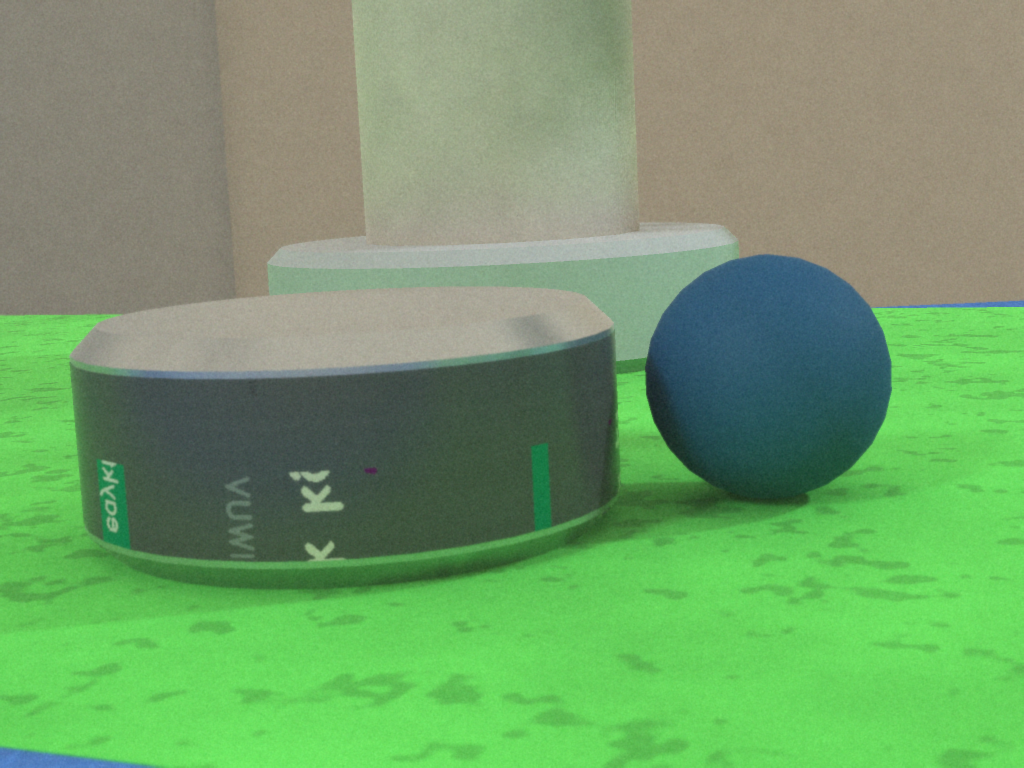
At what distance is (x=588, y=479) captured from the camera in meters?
0.229

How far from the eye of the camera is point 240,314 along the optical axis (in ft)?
0.807

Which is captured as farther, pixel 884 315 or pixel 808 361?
pixel 884 315

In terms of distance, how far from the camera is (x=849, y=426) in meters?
0.240

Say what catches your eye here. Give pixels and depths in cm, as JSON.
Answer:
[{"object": "ball", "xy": [768, 376], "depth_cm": 23.6}]

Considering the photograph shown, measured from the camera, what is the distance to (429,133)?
0.426 m

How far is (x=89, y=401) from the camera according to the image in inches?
8.85

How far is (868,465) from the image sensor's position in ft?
0.916

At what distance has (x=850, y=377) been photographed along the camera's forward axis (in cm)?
23.8

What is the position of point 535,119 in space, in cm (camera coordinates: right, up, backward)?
(0.6, 7.2, -42.3)

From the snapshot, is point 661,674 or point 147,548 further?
point 147,548

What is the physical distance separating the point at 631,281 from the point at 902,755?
10.53 inches

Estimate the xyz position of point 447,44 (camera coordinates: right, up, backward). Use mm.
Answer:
(-17, 92, -420)

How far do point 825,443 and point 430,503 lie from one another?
6.6 cm

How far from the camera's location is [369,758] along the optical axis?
0.498 ft

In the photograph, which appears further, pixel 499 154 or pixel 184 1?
pixel 184 1

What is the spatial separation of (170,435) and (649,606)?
6.9 centimetres

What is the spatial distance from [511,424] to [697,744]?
73 millimetres
